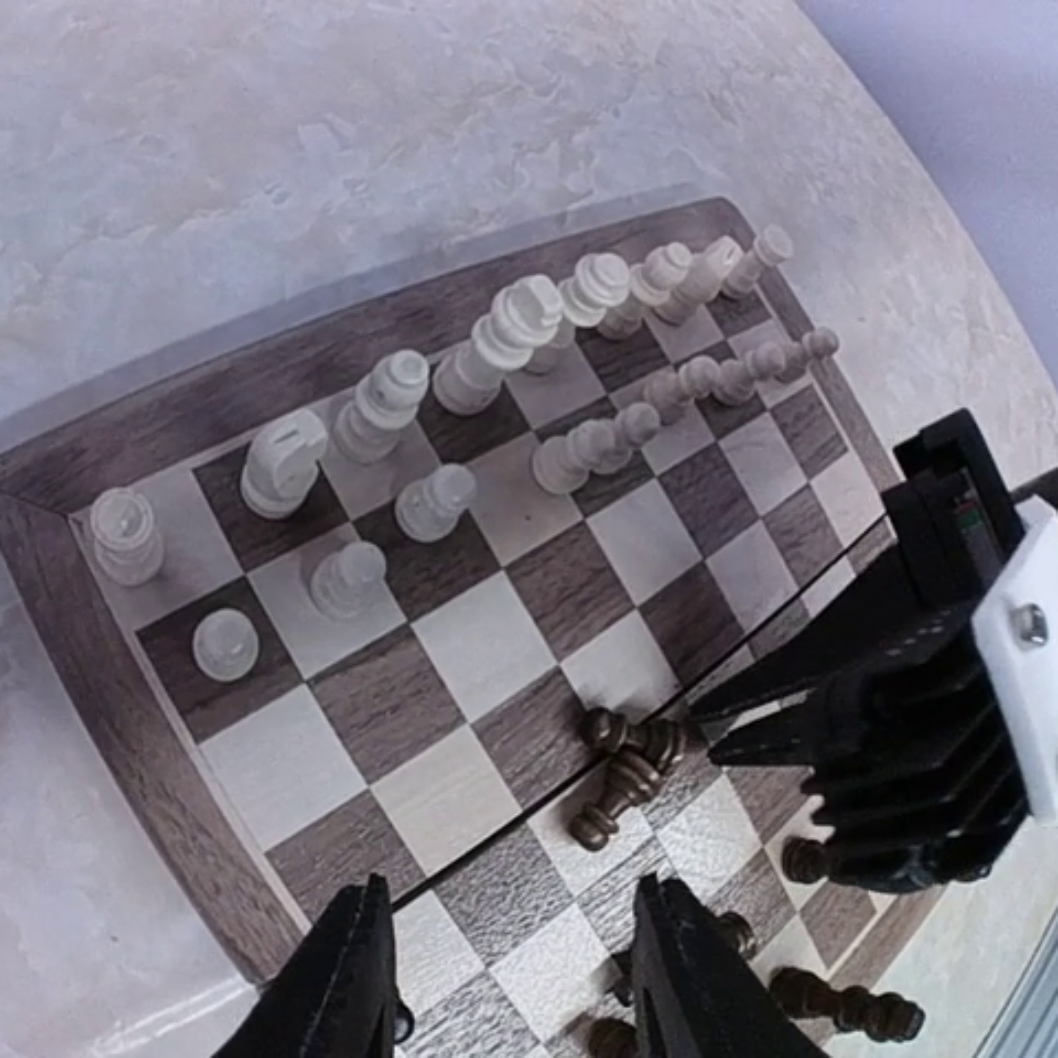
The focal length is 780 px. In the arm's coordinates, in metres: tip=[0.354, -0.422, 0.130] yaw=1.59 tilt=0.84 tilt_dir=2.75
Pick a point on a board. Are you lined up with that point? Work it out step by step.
Board: at (391, 739)
Going straight down, the gripper lands at: (355, 845)
Offset right in the image ≈ 0.010 m
Offset up in the image ≈ 0.027 m
Image right, in the arm's axes = (cos(yaw), sin(yaw)) = (cos(1.59), sin(1.59)) = (-0.019, 1.000)
Image up, in the arm's axes = (-sin(yaw), cos(yaw)) = (-1.000, -0.019)
Move = offset right * image right + offset up * image up = 0.010 * (-0.019, 1.000) + 0.027 * (-1.000, -0.019) = (-0.027, 0.009) m
New position = tip + move = (0.354, -0.422) + (-0.027, 0.009) = (0.327, -0.413) m
Distance to move = sqrt((-0.027)^2 + 0.009^2) = 0.028 m
Lined up (within 0.02 m)? 0.028 >= 0.02, so no
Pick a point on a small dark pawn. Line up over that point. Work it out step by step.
Small dark pawn: at (629, 781)
Going straight down, the gripper lands at: (355, 845)
Offset right in the image ≈ 0.072 m
Offset up in the image ≈ 0.015 m
Image right, in the arm's axes = (cos(yaw), sin(yaw)) = (cos(1.59), sin(1.59)) = (-0.019, 1.000)
Image up, in the arm's axes = (-sin(yaw), cos(yaw)) = (-1.000, -0.019)
Move = offset right * image right + offset up * image up = 0.072 * (-0.019, 1.000) + 0.015 * (-1.000, -0.019) = (-0.016, 0.072) m
New position = tip + move = (0.354, -0.422) + (-0.016, 0.072) = (0.338, -0.350) m
Distance to move = sqrt((-0.016)^2 + 0.072^2) = 0.074 m
Lined up to begin with (within 0.02 m)? 0.074 >= 0.02, so no
